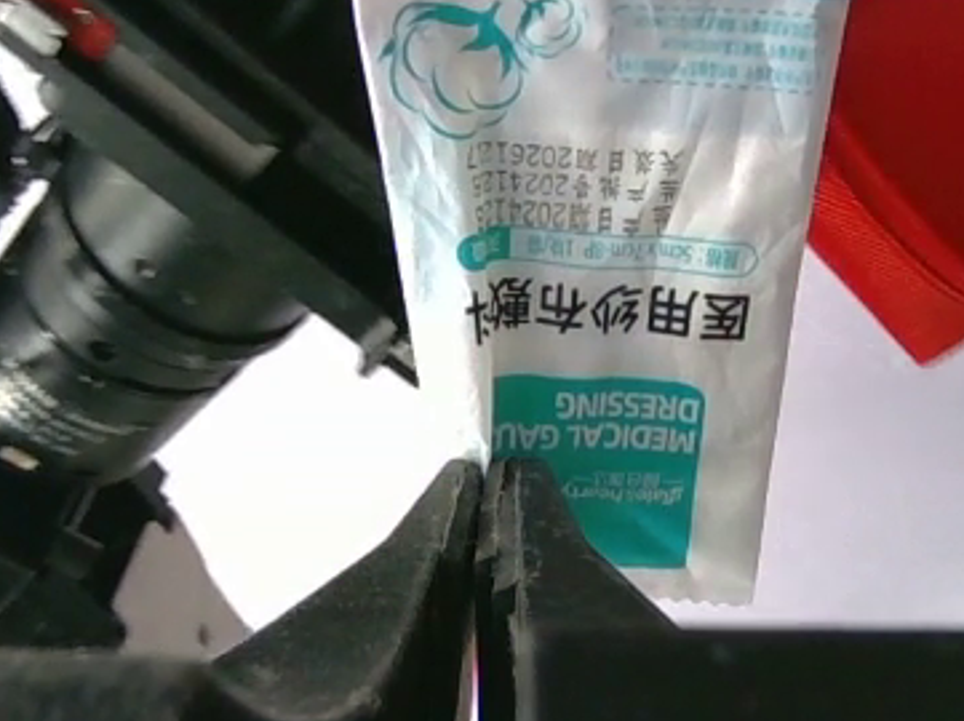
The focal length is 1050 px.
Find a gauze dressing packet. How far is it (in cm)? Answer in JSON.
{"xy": [599, 57], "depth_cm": 13.0}
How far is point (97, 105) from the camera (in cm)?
16.4
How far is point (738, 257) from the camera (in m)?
0.142
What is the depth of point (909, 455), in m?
0.719
